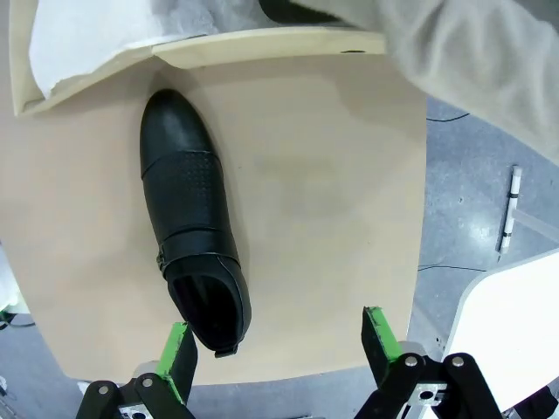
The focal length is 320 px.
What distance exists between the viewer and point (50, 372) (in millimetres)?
1569

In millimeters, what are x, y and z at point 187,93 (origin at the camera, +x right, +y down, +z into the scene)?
(-95, -128, 309)

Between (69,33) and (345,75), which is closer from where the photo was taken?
(69,33)

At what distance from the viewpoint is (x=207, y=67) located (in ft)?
0.99

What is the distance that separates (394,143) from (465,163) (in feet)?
3.99

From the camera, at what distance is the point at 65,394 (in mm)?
1643

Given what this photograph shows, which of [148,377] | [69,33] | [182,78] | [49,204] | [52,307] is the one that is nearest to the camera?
[148,377]

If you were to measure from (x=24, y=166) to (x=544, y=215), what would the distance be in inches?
87.22

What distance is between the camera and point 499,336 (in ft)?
1.61

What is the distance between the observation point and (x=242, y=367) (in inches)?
17.07

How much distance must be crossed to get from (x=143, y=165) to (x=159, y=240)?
0.253 ft

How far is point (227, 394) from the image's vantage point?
1635mm

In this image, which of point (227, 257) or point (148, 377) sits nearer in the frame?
point (148, 377)

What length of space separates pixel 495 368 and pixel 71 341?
0.83m

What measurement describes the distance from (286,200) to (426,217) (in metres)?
1.21

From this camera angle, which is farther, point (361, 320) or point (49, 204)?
point (361, 320)

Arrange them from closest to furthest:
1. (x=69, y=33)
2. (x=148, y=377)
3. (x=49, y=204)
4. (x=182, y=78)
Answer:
(x=148, y=377)
(x=69, y=33)
(x=182, y=78)
(x=49, y=204)

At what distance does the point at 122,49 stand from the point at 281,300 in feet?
1.09

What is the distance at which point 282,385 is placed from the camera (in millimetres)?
1639

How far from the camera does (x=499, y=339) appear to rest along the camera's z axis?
0.49m

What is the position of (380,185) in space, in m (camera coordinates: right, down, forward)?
(0.119, -0.035, 0.360)

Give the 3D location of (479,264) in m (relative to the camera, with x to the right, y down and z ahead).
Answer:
(1.088, 0.261, 1.474)

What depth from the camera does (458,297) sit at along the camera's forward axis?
1.52 meters
